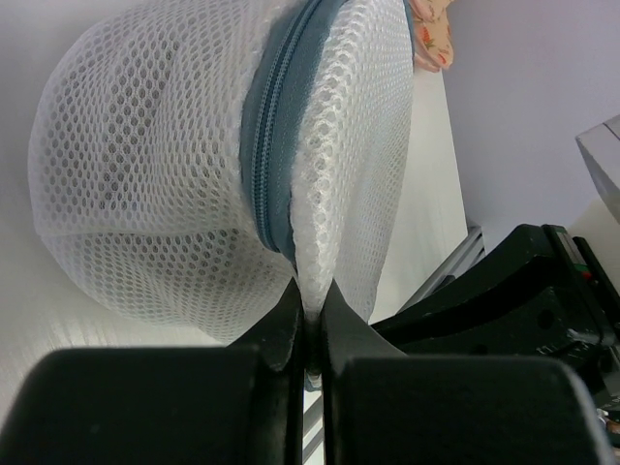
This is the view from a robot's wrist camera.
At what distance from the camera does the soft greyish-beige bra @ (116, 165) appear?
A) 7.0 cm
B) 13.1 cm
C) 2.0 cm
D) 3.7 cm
B)
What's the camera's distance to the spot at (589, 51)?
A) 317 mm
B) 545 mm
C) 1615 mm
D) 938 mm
B)
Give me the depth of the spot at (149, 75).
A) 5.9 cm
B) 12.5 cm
B)
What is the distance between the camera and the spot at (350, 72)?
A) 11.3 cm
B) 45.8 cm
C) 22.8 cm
A)
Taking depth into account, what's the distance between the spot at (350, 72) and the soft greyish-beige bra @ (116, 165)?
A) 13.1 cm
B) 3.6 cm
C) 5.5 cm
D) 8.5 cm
D)
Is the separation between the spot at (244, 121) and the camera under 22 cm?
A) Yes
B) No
A)
